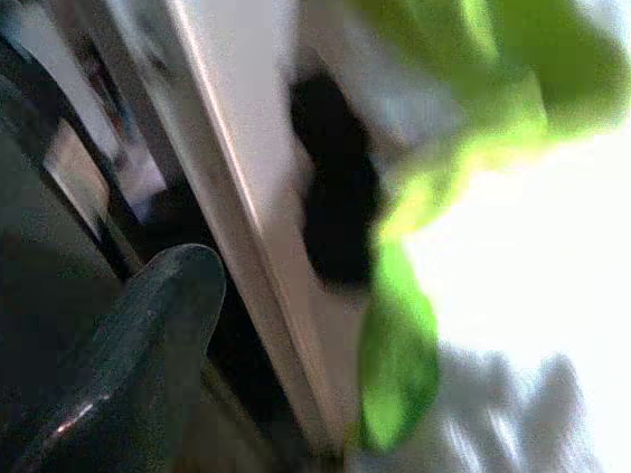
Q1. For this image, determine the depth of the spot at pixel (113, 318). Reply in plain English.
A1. Roughly 0.069 m.

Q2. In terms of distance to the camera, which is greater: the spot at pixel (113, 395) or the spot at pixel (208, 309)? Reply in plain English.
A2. The spot at pixel (208, 309) is farther.

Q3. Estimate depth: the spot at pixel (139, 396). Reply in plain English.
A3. It's about 0.069 m away.

